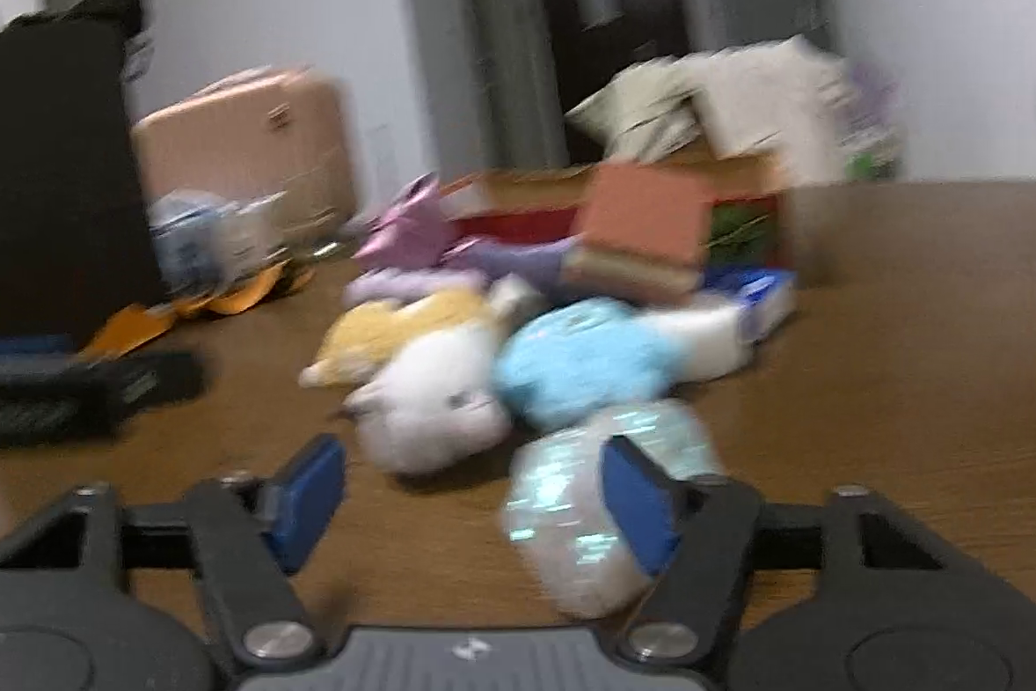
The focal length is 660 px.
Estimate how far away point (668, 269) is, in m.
0.339
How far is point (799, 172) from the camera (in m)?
1.160
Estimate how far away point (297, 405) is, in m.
0.382
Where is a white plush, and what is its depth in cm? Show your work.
Pixel: (438, 416)
Opposite edges: (358, 433), (492, 378)
Span in pixels = √((492 − 358)² + (433 − 378)²) = 145 px
Physical span ≈ 6.5 cm
Distance from the camera = focal length × physical span ÷ span in pixels = 660 × 6.5 ÷ 145 = 29.6 cm
